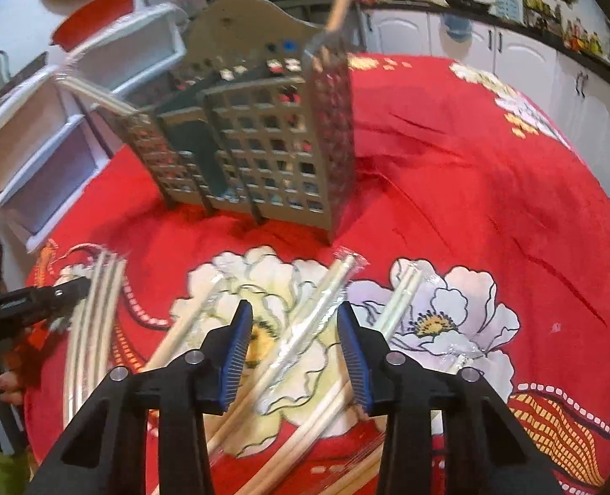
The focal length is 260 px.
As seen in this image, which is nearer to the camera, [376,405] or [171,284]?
[376,405]

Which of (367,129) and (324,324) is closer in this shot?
(324,324)

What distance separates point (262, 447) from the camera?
0.322 ft

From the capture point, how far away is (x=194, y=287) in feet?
0.524

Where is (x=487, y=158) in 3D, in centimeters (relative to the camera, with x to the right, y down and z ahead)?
(16.1, -7.7, 17.7)

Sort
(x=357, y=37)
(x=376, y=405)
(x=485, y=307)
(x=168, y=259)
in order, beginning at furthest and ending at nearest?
(x=357, y=37), (x=168, y=259), (x=485, y=307), (x=376, y=405)

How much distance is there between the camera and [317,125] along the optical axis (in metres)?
0.110

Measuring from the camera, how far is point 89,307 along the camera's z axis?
16.8 cm

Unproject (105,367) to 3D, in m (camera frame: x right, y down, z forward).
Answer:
(-0.141, 0.087, 0.129)

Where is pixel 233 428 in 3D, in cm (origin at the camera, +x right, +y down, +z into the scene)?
(-3.6, 9.3, 10.6)

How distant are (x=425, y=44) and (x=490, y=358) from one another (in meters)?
1.696

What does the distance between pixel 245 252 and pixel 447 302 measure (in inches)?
5.16

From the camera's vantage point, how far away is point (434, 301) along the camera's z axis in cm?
12.9

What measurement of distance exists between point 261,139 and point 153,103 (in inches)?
5.56

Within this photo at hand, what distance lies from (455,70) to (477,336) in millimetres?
463

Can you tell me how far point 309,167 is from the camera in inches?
5.33

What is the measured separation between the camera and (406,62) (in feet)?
1.185

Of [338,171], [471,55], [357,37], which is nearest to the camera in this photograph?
[338,171]

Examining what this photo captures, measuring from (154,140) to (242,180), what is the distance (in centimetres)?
8.0

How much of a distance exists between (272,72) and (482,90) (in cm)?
35.3

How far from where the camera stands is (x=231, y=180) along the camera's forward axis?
0.165m

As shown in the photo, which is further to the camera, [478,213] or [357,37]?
[357,37]

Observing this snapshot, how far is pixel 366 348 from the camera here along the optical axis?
86 millimetres
